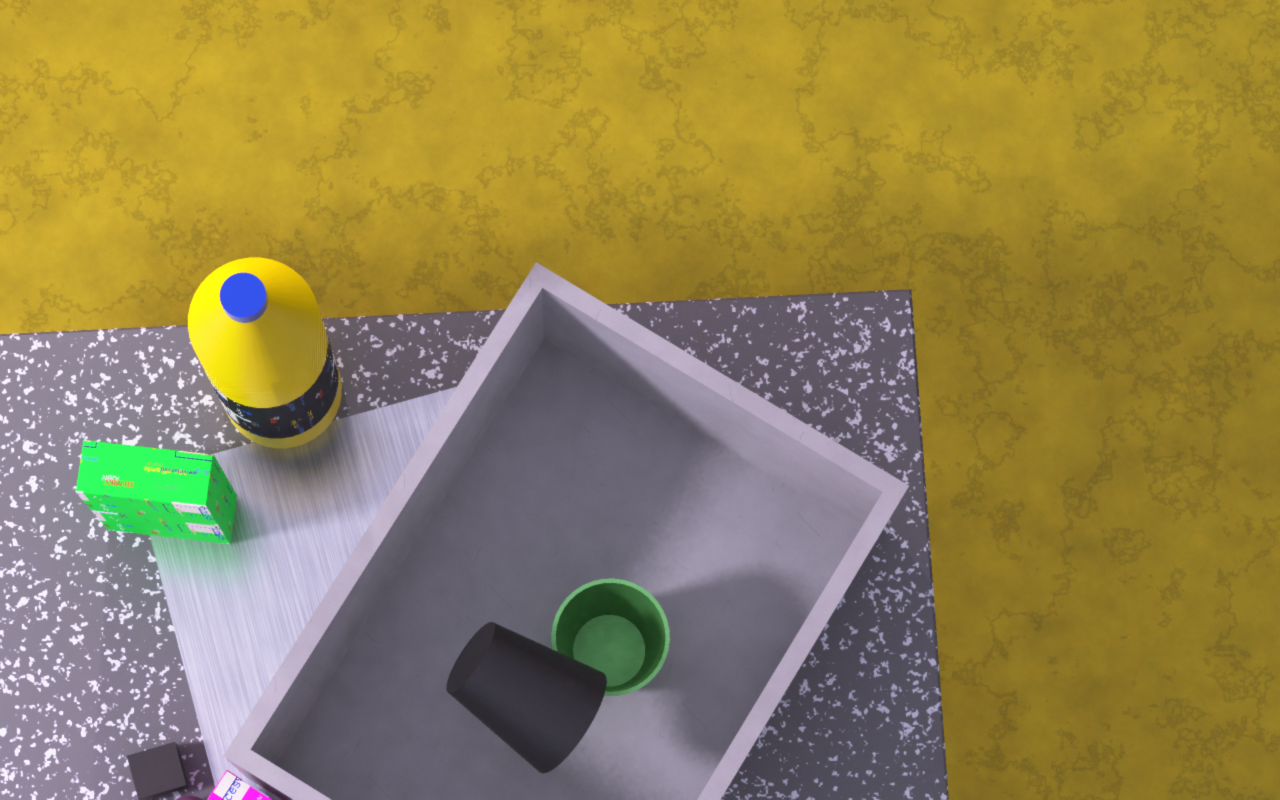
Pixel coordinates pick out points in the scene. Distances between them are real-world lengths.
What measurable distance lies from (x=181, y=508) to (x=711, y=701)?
16.31 inches

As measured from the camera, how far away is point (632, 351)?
2.347 metres

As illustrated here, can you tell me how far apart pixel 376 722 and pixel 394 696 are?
23mm

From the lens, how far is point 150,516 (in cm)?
236.4

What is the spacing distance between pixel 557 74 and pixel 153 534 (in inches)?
40.54

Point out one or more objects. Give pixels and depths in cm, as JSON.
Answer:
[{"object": "cup", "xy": [527, 694], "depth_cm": 227.9}, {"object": "box", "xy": [157, 491], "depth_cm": 229.3}]

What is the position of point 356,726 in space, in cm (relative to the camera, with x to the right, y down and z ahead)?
(-20.5, 23.6, 242.9)

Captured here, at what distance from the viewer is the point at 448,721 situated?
2431 millimetres

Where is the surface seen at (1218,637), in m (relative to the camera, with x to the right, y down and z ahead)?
(0.560, 0.230, 3.254)

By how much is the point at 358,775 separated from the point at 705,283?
3.295ft

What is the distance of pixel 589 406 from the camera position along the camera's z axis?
2.479 metres

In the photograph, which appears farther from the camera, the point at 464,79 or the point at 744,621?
the point at 464,79

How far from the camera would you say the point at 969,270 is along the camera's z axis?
3.319 meters

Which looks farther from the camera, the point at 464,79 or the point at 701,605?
the point at 464,79

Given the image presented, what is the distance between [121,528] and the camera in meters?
2.438

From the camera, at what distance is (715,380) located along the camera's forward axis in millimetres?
2314

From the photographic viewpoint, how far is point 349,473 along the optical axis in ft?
8.098
